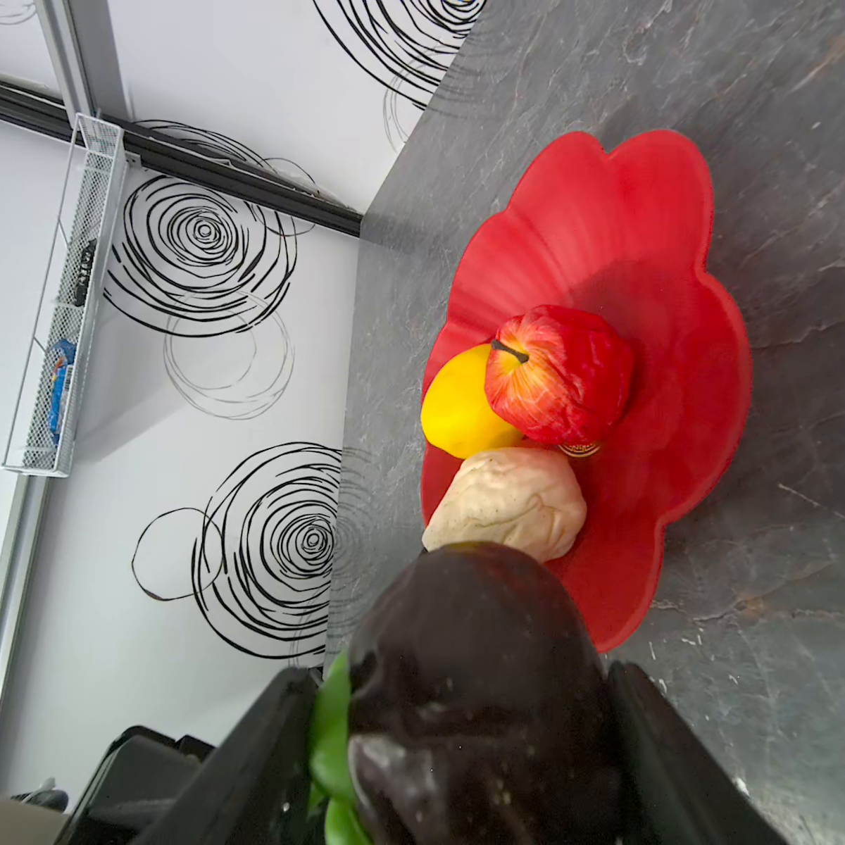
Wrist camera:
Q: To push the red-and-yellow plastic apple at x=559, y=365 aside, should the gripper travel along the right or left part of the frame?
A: right
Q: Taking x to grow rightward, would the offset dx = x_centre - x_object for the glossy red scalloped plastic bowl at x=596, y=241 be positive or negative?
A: negative
